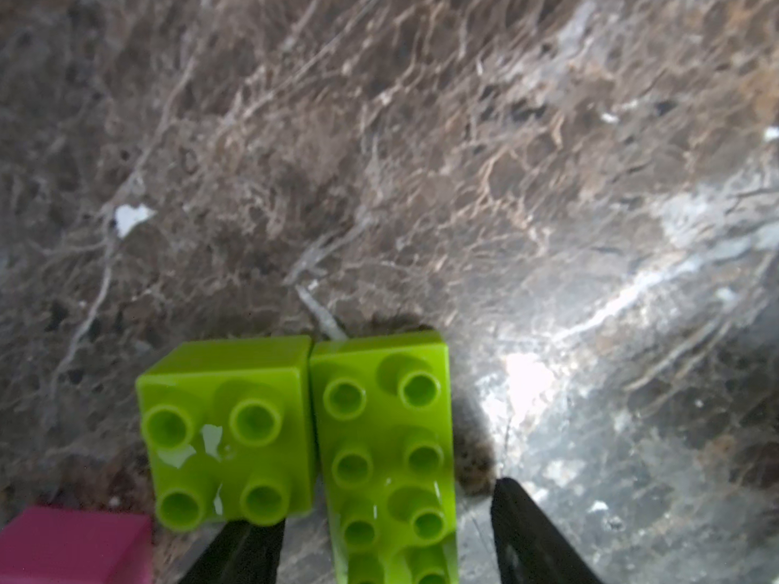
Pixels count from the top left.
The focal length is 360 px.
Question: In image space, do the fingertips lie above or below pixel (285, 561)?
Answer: The fingertips appear above pixel (285, 561) in the camera image.

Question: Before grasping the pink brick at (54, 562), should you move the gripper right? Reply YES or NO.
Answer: NO

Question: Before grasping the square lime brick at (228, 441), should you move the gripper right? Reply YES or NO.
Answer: NO

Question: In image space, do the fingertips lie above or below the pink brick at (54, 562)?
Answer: The fingertips appear above the pink brick at (54, 562) in the photo.

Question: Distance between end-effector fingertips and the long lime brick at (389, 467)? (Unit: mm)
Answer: 17 mm in a straight line.

